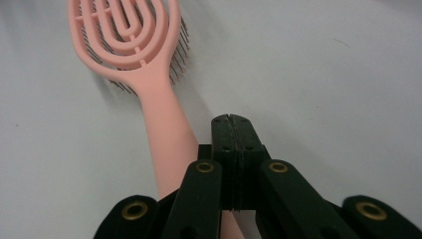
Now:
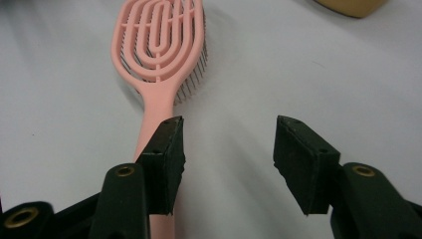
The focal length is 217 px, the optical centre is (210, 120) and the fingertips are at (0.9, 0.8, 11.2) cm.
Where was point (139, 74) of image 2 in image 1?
[118, 63]
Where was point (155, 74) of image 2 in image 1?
[137, 58]
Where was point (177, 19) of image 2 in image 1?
out of view
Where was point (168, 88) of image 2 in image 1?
[158, 69]
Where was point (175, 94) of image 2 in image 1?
[168, 73]
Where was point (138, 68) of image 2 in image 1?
[114, 57]
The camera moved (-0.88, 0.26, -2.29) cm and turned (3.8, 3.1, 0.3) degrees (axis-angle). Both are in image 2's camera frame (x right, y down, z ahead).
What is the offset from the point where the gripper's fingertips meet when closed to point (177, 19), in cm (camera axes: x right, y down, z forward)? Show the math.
In image 1: out of view, so can't triangulate
Depth ≈ 16.6 cm
Right of the camera = (x − centre x) × depth / focal length = (177 − 210) × 16.6 / 217 = -2.5 cm
Down from the camera = (y − centre y) × depth / focal length = (19 − 120) × 16.6 / 217 = -7.7 cm
Offset = (right, down, depth) − fingertips = (-2.5, -7.7, 16.6) − (0.9, 0.8, 11.2) = (-3.4, -8.5, 5.4) cm
Is that point where the fingertips would close? no
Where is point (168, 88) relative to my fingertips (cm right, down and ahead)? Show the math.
In image 1: (158, 69)
Lens distortion: small
Corrected for the turn = (158, 69) rotated by (-3.8, -3.1, -0.3) degrees = (146, 84)
Shift in x = 146 − 168 = -22 px
Pixels from centre = 146 − 210 = -64 px
Depth = (focal length × move right − pixels from centre × move ahead) / shift = (217 × (-0.88) − (-64) × (-2.29)) / (-22) = (-190.96 − 146.56) / (-22) = -337.52 / (-22) = 15.3 cm
Right of the camera = (x − centre x) × depth / focal length = (168 − 210) × 15.3 / 217 = -3.0 cm
Down from the camera = (y − centre y) × depth / focal length = (88 − 120) × 15.3 / 217 = -2.3 cm
Offset = (right, down, depth) − fingertips = (-3.0, -2.3, 15.3) − (0.9, 0.8, 11.2) = (-3.9, -3.1, 4.1) cm
Is that point where the fingertips would close? no
